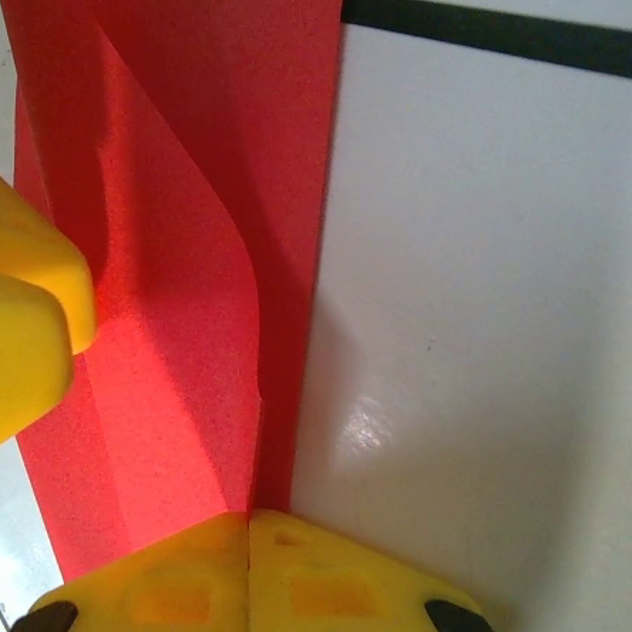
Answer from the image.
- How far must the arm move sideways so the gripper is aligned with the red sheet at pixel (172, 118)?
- Left 1.3 cm
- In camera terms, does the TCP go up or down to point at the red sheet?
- Up
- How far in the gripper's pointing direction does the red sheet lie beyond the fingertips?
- About 3.5 cm
